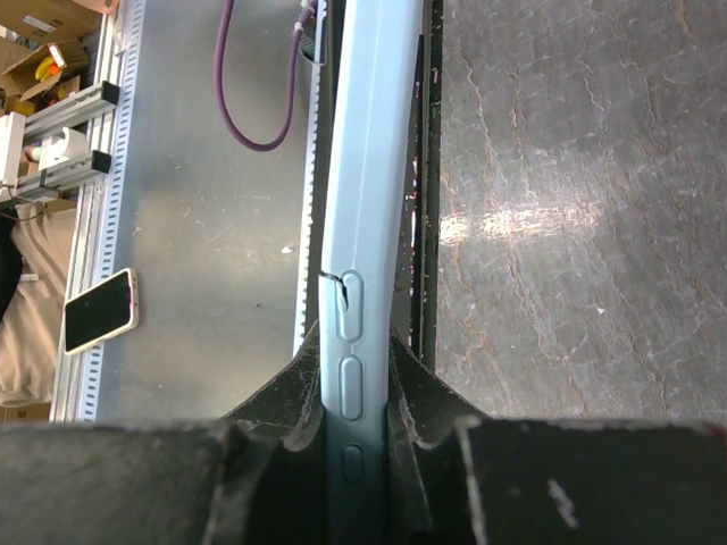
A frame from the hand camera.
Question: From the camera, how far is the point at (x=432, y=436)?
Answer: About 6.9 cm

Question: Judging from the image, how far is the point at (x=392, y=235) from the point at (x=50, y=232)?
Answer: About 105.4 cm

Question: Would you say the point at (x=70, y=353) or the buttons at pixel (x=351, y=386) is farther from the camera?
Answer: The point at (x=70, y=353)

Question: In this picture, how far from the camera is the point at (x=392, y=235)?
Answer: About 8.0 cm

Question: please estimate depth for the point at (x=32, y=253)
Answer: About 94.4 cm

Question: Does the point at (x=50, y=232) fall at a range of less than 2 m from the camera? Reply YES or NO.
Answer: YES

